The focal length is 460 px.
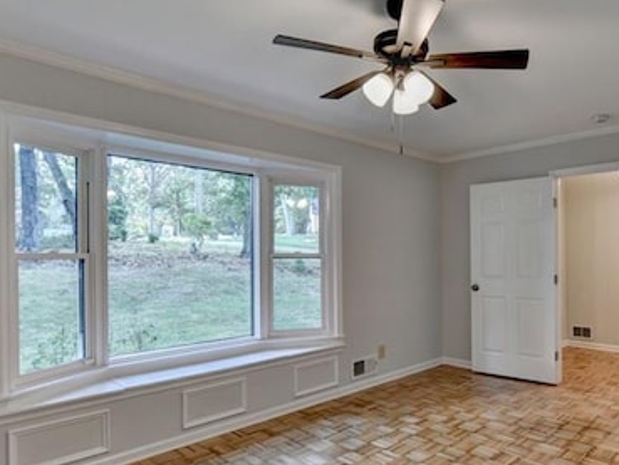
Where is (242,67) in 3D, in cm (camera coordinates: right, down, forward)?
(-36, -97, 300)

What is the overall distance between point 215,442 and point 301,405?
2.65ft

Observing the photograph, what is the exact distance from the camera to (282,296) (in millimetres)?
4083

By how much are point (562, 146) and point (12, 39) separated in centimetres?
412

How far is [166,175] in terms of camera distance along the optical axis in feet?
12.0

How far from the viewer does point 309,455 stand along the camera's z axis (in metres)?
2.87

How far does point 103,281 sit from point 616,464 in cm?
342

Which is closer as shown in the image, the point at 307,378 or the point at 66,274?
the point at 66,274

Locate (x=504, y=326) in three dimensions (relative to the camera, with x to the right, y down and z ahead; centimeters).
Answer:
(203, 98, 443)

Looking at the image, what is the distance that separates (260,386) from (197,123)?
1.99m

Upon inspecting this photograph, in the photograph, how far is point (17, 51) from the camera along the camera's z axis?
9.44ft

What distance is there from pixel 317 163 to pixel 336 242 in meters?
0.71

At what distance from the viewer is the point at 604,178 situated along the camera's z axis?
17.8 feet

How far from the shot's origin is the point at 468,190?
4.92 meters

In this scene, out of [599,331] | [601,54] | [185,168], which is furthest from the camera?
[599,331]

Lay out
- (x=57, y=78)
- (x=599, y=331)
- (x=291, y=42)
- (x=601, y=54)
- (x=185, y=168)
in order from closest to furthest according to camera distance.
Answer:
1. (x=291, y=42)
2. (x=601, y=54)
3. (x=57, y=78)
4. (x=185, y=168)
5. (x=599, y=331)

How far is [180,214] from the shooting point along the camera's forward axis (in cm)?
370

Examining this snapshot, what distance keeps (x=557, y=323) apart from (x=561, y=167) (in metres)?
1.51

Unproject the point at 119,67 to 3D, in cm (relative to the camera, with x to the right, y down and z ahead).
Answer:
(-108, -96, 313)

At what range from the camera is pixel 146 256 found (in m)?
3.52

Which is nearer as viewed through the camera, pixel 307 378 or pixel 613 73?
pixel 613 73

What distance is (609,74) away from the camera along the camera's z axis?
8.80 feet
